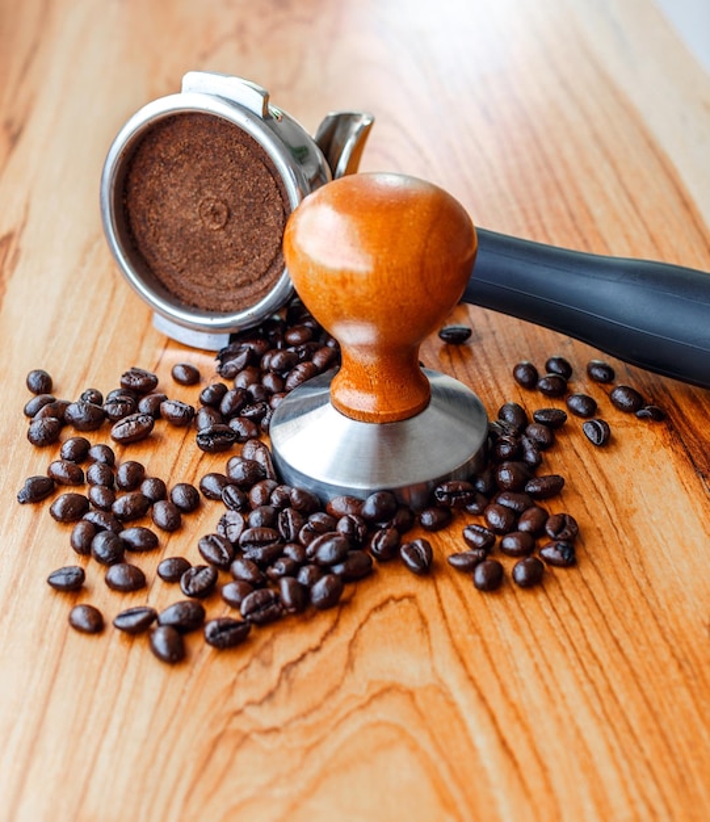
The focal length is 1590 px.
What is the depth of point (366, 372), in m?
0.414
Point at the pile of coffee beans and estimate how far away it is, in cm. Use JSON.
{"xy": [274, 516], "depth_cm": 40.5}
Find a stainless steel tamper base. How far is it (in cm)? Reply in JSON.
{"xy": [379, 445], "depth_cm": 41.3}
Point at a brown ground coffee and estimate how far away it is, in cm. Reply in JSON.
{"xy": [208, 210], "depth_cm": 47.4}
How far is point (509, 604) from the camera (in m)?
0.383
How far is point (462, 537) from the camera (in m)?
0.404
